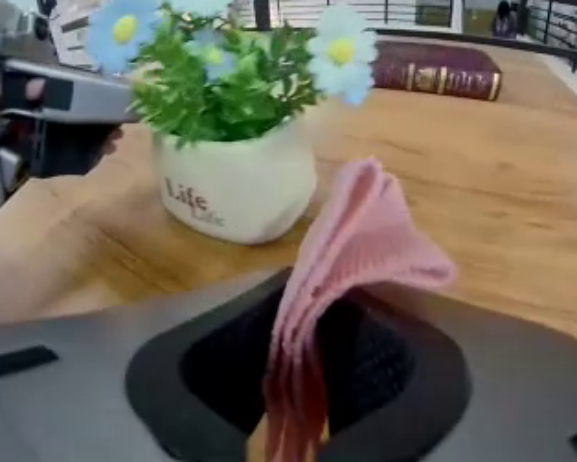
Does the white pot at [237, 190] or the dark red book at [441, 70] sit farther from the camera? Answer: The dark red book
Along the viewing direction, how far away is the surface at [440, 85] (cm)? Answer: ~32.8 centimetres
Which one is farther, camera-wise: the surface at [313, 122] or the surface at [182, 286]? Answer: The surface at [313, 122]
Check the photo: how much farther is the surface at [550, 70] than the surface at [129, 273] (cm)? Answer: ~19.8 centimetres
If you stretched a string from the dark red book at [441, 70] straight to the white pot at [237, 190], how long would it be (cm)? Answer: ~34.8 centimetres
